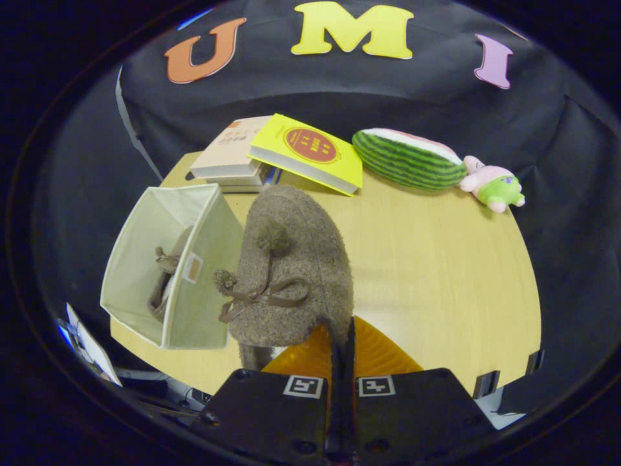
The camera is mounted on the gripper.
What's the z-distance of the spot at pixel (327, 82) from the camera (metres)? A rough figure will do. That's 0.46 m.
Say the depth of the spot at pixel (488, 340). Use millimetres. Approximately 246 mm.
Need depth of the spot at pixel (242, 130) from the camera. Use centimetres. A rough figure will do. Its depth is about 50 cm.
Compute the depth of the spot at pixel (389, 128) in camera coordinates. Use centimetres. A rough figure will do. I'd say 58 cm.
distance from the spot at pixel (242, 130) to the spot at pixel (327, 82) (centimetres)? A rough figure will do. 30 cm
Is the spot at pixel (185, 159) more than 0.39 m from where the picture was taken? yes
